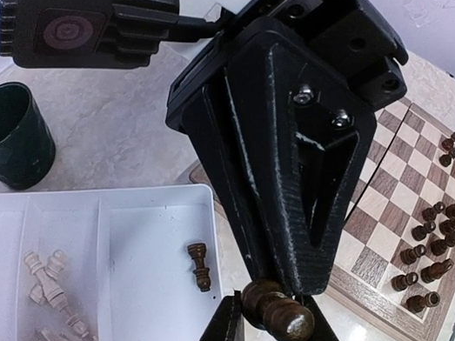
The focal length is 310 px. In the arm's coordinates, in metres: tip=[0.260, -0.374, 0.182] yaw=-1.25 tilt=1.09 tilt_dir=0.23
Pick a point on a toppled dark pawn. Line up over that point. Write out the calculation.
Toppled dark pawn: at (403, 281)
Where the gripper would land: (267, 307)
Offset right in the image ≈ 0.147 m
Offset up in the image ≈ 0.033 m
Image right, in the arm's axes = (cos(yaw), sin(yaw)) = (cos(-1.25), sin(-1.25)) = (0.315, -0.949)
Image up, in the arm's axes = (-sin(yaw), cos(yaw)) = (0.949, 0.315)
Move = offset right × image right + offset up × image up = 0.147 × (0.315, -0.949) + 0.033 × (0.949, 0.315) = (0.078, -0.129) m
New position = tip + move = (0.260, -0.374) + (0.078, -0.129) = (0.338, -0.503) m
Length of the move = √(0.078² + (-0.129)²) = 0.151 m
Already lined up (within 0.02 m)? 0.151 ≥ 0.02, so no
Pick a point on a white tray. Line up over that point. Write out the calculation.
White tray: at (128, 280)
Where the gripper would land: (267, 307)
Offset right in the image ≈ -0.096 m
Offset up in the image ≈ 0.038 m
Image right, in the arm's axes = (cos(yaw), sin(yaw)) = (cos(-1.25), sin(-1.25)) = (0.315, -0.949)
Image up, in the arm's axes = (-sin(yaw), cos(yaw)) = (0.949, 0.315)
Move = offset right × image right + offset up × image up = -0.096 × (0.315, -0.949) + 0.038 × (0.949, 0.315) = (0.006, 0.103) m
New position = tip + move = (0.260, -0.374) + (0.006, 0.103) = (0.266, -0.271) m
Length of the move = √(0.006² + 0.103²) = 0.103 m
Already lined up (within 0.02 m)? 0.103 ≥ 0.02, so no
